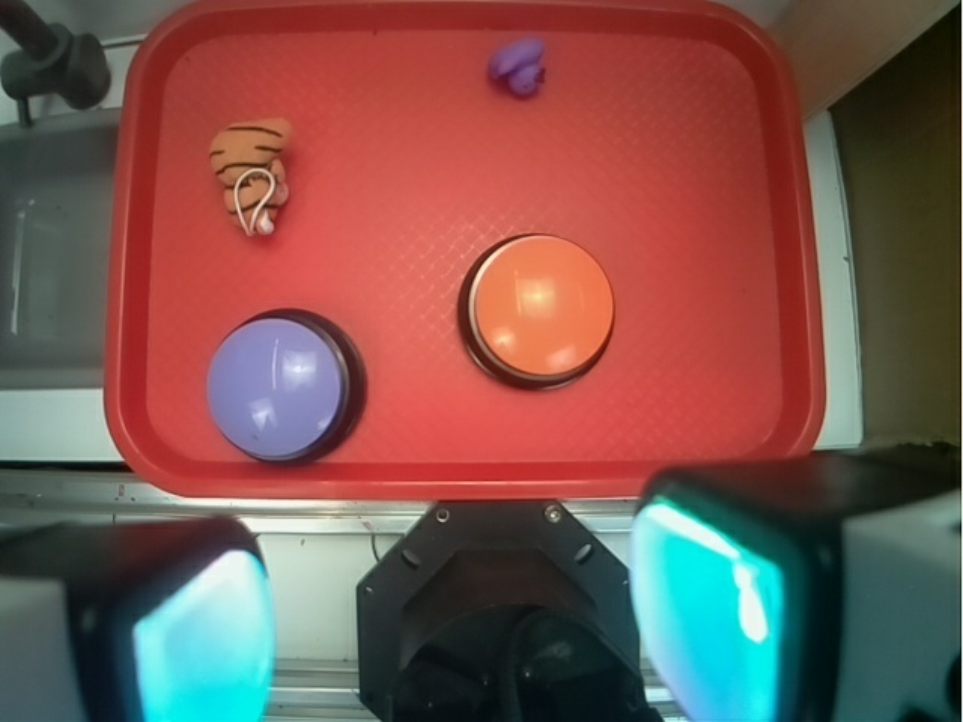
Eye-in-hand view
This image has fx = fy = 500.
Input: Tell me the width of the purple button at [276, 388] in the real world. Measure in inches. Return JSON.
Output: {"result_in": 2.7}
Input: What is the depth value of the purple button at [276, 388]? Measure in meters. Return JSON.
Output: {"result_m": 0.246}
